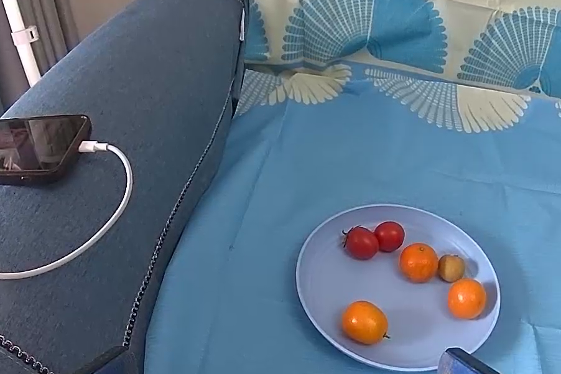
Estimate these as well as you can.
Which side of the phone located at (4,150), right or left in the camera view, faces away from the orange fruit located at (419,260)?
left

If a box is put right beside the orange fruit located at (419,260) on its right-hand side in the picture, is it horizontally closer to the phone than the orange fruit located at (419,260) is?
no

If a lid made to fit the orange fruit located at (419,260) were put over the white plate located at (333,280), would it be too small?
yes

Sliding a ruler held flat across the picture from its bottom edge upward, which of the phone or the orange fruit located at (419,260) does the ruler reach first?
the orange fruit

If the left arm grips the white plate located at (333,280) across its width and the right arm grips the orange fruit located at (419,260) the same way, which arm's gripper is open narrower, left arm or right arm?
right arm

